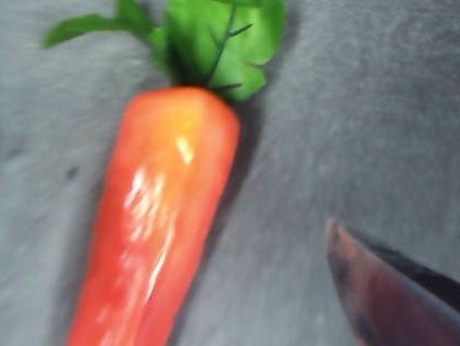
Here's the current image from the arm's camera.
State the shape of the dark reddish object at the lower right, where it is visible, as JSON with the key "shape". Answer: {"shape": "pointed"}
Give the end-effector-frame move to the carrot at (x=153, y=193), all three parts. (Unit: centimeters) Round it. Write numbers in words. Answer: left zero centimetres, up zero centimetres, forward two centimetres
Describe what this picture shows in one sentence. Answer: A shiny orange-red carrot, possibly a toy, with green leaves lies on a grey surface, with a dark reddish pointed object at the lower right.
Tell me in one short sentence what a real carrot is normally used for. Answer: A real carrot is normally eaten as a vegetable, raw or cooked.
